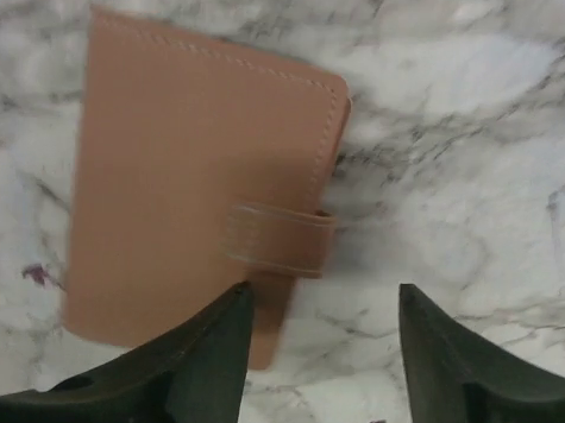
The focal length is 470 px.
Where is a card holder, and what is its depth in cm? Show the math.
Location: (211, 136)
Edge pixels: (75, 174), (319, 206)
Size in pixels = √((319 − 75)² + (206 − 174)²) = 246 px
Actual size ≈ 7.6 cm
Depth = focal length × actual size / size in pixels = 470 × 7.6 / 246 = 14.5 cm
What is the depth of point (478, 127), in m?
0.158
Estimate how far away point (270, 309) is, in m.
0.159
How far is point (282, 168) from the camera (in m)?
0.142
